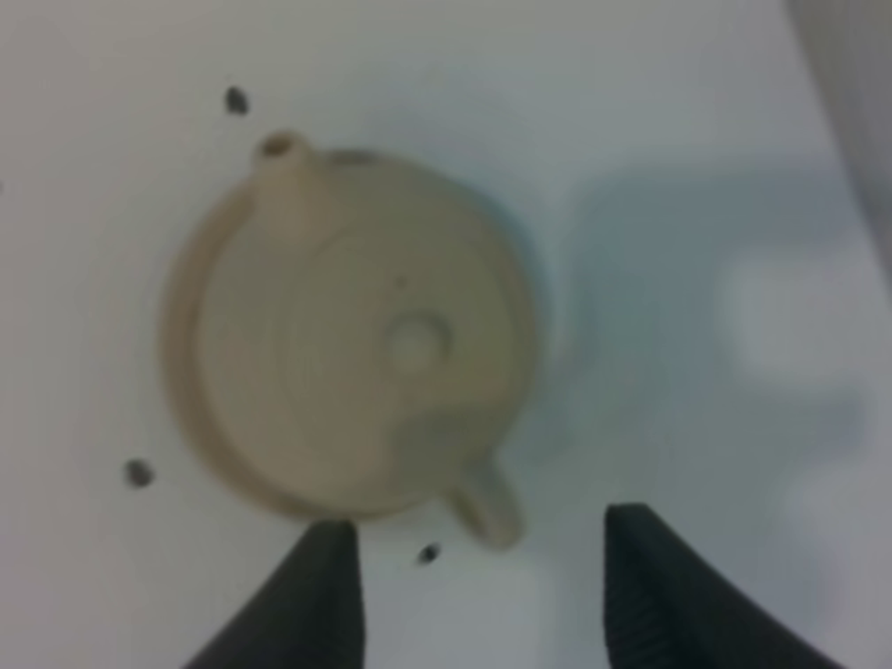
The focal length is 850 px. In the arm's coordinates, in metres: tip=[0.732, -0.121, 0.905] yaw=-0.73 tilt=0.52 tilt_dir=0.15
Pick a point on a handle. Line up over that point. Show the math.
Handle: pixel (484, 501)
Where the gripper would land: (275, 431)
Error right in the image ≈ 0.068 m
Error up in the image ≈ -0.025 m
Image right, in the arm's axes = (cos(yaw), sin(yaw)) = (cos(-0.73), sin(-0.73)) = (0.745, -0.667)
Image up, in the arm's axes = (-sin(yaw), cos(yaw)) = (0.667, 0.745)
Move = error right × image right + error up × image up = 0.068 × (0.745, -0.667) + (-0.025) × (0.667, 0.745) = (0.034, -0.064) m
New position = tip + move = (0.732, -0.121) + (0.034, -0.064) = (0.766, -0.185) m
Length of the move = √(0.034² + (-0.064)²) = 0.072 m
Lined up to begin with (within 0.02 m)? 0.072 ≥ 0.02, so no
